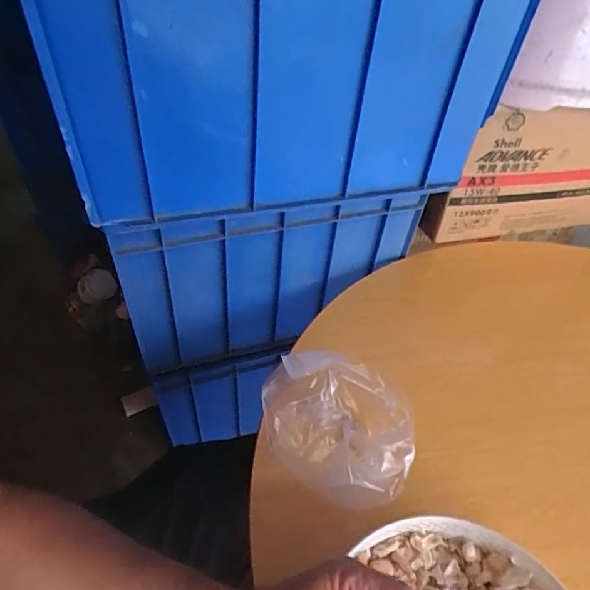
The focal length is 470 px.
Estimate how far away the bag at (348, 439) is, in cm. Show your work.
Opposite edges: (340, 355), (340, 506)
Physical size ≈ 15.4 cm
Size in the image = 506 − 355 = 151 px
Depth = focal length × physical size ÷ size in the image = 470 × 15.4 ÷ 151 = 47.9 cm
